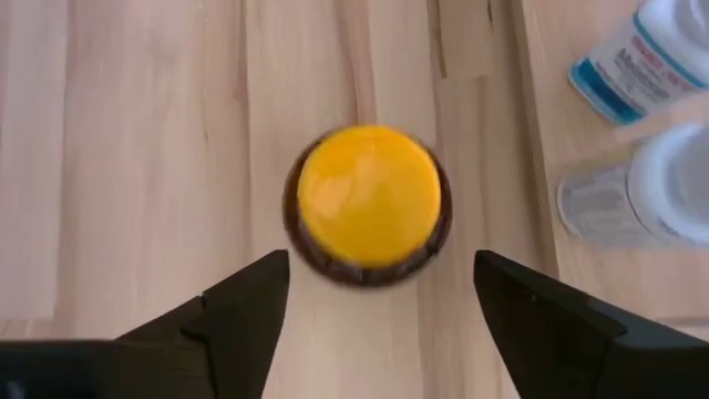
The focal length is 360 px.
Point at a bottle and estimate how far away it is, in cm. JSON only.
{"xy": [634, 203], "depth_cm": 15.5}
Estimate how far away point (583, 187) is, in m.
0.194
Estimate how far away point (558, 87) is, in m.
0.214
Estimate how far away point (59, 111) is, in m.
0.267
